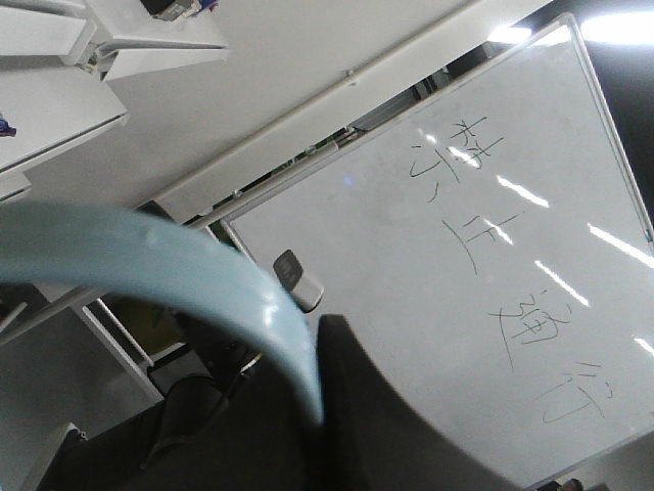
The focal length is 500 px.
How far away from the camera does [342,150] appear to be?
44.88 inches

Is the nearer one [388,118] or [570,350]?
[388,118]

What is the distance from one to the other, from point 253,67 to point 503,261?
0.797 m

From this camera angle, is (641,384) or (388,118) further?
(641,384)

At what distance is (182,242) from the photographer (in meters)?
0.076

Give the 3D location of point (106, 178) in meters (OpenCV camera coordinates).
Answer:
(-0.570, -0.122, 1.397)

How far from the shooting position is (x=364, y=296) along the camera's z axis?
124.3 centimetres

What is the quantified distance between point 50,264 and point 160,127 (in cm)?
137.2

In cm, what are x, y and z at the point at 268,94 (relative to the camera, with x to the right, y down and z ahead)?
(-12.6, -34.8, 137.4)

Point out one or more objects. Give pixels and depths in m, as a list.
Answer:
- whiteboard (492,255): 1.208 m
- basket handle (173,261): 0.072 m

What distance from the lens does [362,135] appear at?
3.709ft

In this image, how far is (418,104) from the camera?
1.106 m

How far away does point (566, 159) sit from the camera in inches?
44.77

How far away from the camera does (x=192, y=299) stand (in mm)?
71

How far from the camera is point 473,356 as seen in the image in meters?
1.290

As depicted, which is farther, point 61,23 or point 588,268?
point 588,268

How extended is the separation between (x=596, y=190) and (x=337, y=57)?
71.6 centimetres

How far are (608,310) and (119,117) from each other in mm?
1263
